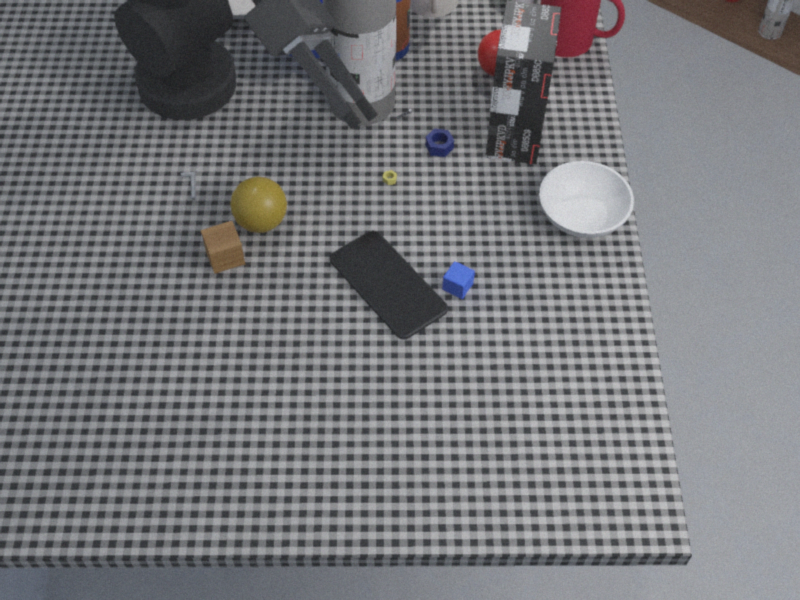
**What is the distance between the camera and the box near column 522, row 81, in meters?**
1.26

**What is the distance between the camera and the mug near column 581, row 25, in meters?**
1.44

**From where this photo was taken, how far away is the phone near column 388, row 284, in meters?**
1.26

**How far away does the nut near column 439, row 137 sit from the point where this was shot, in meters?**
1.39

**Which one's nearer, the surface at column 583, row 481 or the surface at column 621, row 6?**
surface at column 583, row 481

